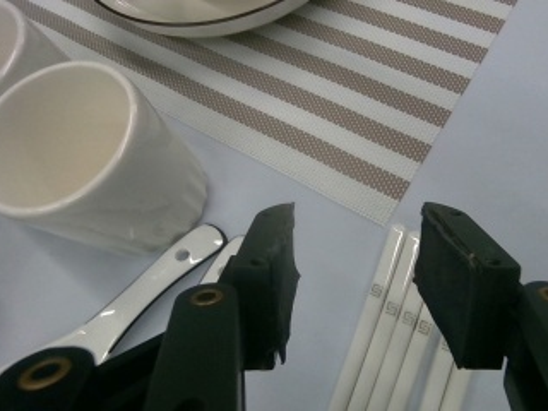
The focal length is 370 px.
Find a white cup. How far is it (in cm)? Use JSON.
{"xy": [71, 163], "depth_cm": 16.1}
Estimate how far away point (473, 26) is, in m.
0.208
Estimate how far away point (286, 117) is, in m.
0.201
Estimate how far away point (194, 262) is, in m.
0.168
